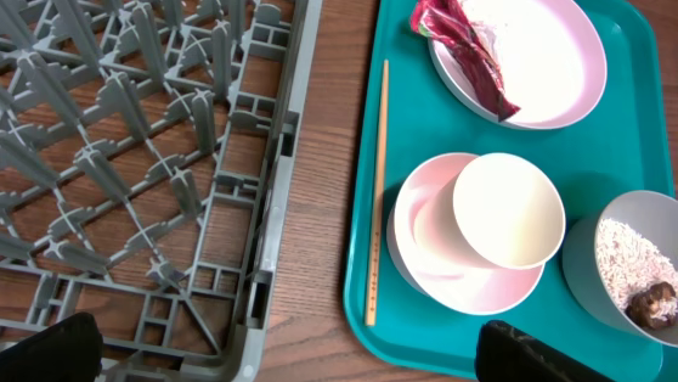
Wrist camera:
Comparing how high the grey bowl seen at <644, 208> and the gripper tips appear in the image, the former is higher.
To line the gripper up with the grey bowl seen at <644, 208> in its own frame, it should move 12 inches right and 3 inches down.
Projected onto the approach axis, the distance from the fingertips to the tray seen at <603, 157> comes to 11 inches.
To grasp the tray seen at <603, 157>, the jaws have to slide right.
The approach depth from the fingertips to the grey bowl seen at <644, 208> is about 9 inches.
